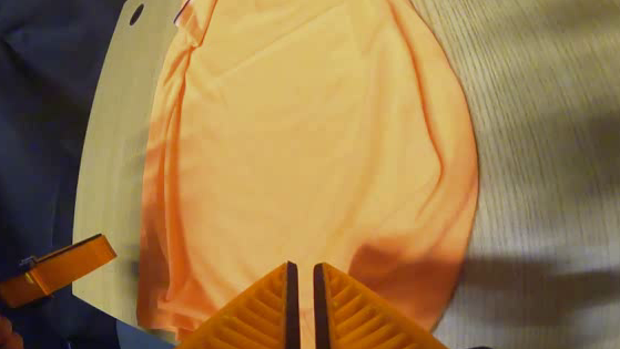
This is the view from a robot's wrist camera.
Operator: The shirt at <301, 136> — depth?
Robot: Roughly 22.6 cm
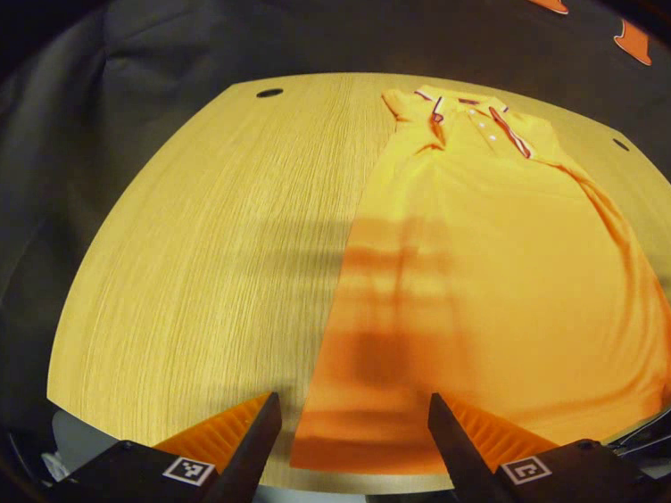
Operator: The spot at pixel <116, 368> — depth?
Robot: Roughly 17.4 cm
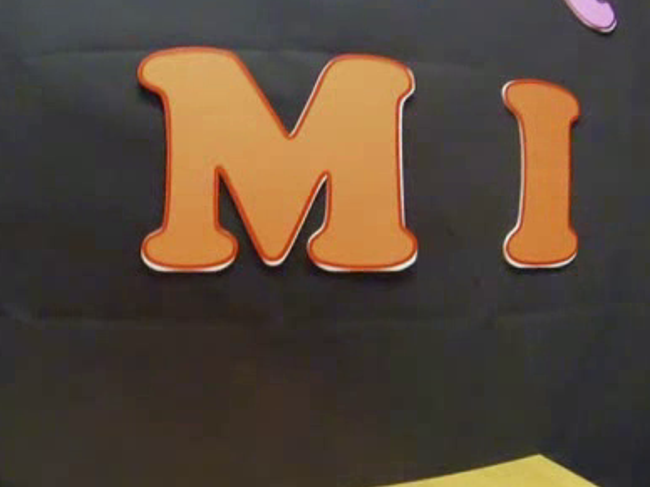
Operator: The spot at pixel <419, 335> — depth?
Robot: Roughly 76.7 cm
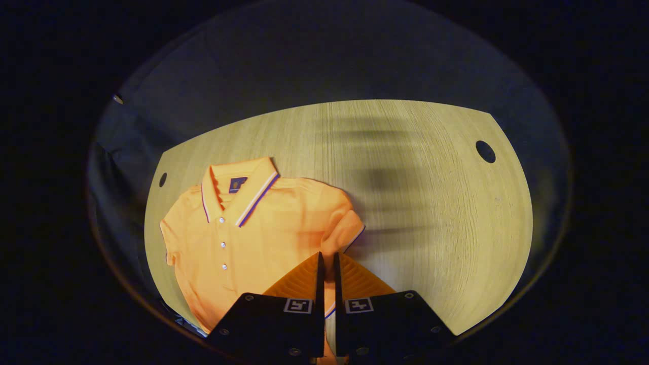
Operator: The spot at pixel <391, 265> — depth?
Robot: Roughly 16.2 cm
